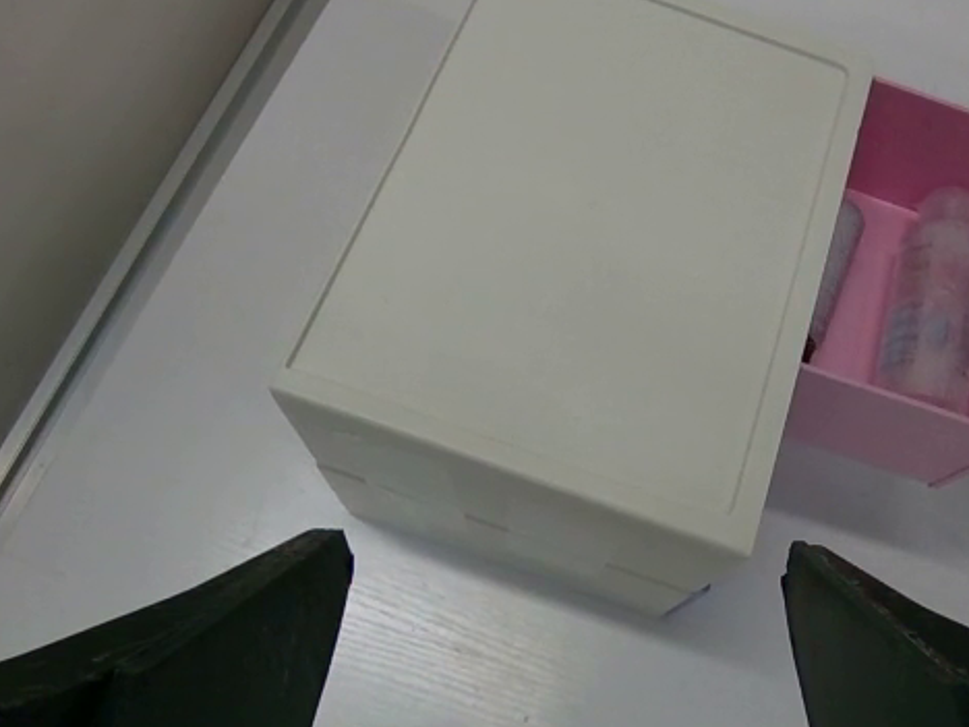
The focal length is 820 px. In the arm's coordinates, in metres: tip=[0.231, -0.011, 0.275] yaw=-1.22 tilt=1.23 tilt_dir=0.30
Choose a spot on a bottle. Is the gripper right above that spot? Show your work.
Bottle: pixel (932, 324)
Where the gripper would land: (510, 682)
Error right in the picture ~ 0.175 m
Error up in the picture ~ 0.146 m
Picture right, in the arm's axes = (cos(yaw), sin(yaw)) = (cos(-1.22), sin(-1.22)) = (0.344, -0.939)
Picture up, in the arm's axes = (-sin(yaw), cos(yaw)) = (0.939, 0.344)
Move = error right * picture right + error up * picture up = 0.175 * (0.344, -0.939) + 0.146 * (0.939, 0.344) = (0.197, -0.114) m
Target = tip + move = (0.231, -0.011) + (0.197, -0.114) = (0.428, -0.125) m
Distance to move = sqrt(0.197**2 + (-0.114)**2) = 0.228 m
Lined up (within 0.02 m)? 0.228 >= 0.02, so no
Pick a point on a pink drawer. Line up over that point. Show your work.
Pink drawer: pixel (918, 146)
Where the gripper would land: (510, 682)
Error right in the picture ~ 0.175 m
Error up in the picture ~ 0.234 m
Picture right, in the arm's axes = (cos(yaw), sin(yaw)) = (cos(-1.22), sin(-1.22)) = (0.344, -0.939)
Picture up, in the arm's axes = (-sin(yaw), cos(yaw)) = (0.939, 0.344)
Move = error right * picture right + error up * picture up = 0.175 * (0.344, -0.939) + 0.234 * (0.939, 0.344) = (0.280, -0.084) m
Target = tip + move = (0.231, -0.011) + (0.280, -0.084) = (0.511, -0.095) m
Distance to move = sqrt(0.280**2 + (-0.084)**2) = 0.292 m
Lined up already (within 0.02 m)? 0.292 >= 0.02, so no
